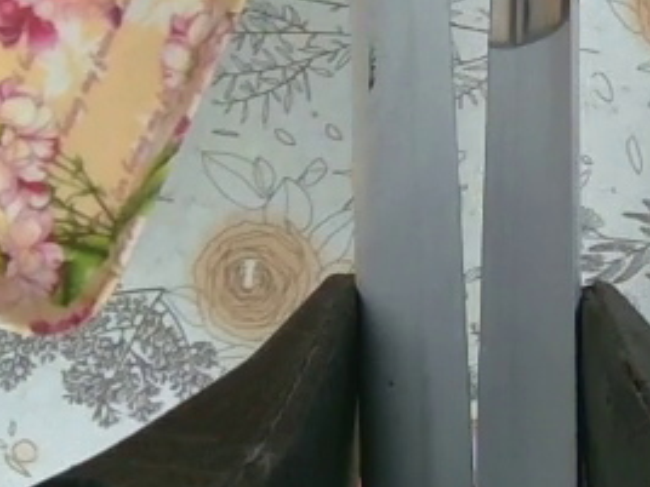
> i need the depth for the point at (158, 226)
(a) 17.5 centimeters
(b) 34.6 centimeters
b
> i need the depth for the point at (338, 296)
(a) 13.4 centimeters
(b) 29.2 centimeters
a
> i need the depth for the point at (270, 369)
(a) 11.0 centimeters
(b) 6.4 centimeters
a
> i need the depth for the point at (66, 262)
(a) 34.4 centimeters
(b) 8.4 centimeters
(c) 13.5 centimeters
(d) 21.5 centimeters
a
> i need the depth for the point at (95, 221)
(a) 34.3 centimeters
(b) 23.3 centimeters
a
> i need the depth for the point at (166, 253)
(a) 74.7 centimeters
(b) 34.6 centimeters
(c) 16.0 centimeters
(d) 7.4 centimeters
b
